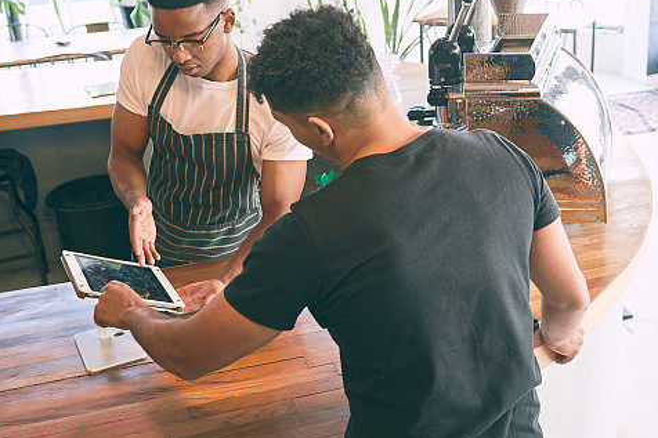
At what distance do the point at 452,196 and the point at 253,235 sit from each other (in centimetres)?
117

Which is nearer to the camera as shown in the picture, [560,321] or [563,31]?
[560,321]

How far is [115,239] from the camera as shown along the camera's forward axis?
3953 millimetres

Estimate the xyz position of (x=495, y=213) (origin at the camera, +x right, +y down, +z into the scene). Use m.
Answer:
(0.25, -0.01, 1.25)

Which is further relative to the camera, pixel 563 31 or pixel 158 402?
pixel 563 31

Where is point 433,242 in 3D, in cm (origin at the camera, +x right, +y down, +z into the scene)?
(15, 3, 120)

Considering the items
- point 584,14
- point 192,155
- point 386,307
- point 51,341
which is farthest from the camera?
point 584,14

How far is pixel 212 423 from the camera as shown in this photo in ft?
5.45

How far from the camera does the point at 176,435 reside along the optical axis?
164 centimetres

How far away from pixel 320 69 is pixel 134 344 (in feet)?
3.10

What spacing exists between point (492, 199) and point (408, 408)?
0.35 m

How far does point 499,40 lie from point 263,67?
134 centimetres

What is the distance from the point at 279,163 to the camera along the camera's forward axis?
7.50 feet

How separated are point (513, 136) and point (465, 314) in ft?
3.59

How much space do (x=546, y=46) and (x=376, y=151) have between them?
1365 mm

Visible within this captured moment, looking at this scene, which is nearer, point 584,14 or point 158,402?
point 158,402

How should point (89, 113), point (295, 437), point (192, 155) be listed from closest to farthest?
1. point (295, 437)
2. point (192, 155)
3. point (89, 113)

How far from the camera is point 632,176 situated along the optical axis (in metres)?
2.65

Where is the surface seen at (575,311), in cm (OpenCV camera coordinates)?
(50, 19, 166)

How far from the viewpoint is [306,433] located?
1.61 metres

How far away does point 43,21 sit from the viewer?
7674 millimetres

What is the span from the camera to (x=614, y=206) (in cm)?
243

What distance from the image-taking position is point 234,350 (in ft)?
4.62
